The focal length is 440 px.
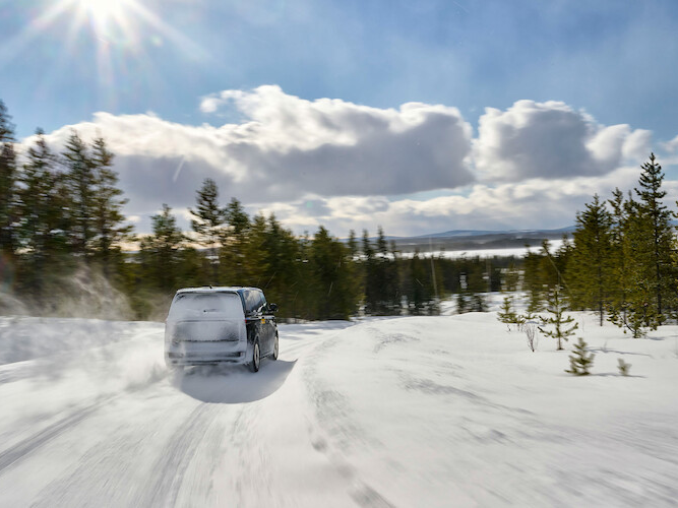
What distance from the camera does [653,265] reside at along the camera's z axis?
111 ft

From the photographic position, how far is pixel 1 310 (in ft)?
70.4

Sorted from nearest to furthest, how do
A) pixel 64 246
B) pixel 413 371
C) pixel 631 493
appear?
pixel 631 493
pixel 413 371
pixel 64 246

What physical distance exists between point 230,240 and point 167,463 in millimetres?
47510

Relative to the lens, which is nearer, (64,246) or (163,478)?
(163,478)

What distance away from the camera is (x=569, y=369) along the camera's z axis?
10959 mm

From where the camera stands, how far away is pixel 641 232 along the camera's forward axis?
111 ft

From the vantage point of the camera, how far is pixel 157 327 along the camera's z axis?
810 inches

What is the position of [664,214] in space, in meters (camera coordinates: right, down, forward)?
(25.37, -3.05, 35.13)

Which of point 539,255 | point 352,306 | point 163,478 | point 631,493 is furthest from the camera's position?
point 539,255

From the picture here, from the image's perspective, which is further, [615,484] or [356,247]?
[356,247]

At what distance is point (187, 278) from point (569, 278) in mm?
45420

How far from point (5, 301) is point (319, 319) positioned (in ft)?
153

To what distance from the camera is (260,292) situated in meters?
11.8

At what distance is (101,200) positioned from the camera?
35860 mm

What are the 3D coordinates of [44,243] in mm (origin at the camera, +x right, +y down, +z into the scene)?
(-17309, -619, 24910)

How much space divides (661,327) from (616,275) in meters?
7.17

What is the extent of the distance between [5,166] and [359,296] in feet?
167

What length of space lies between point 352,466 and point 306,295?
5699 cm

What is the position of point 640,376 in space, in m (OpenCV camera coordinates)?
(6.19, 2.52, 9.22)

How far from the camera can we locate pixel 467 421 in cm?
473

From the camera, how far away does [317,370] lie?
887 cm

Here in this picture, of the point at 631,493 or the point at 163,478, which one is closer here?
the point at 631,493
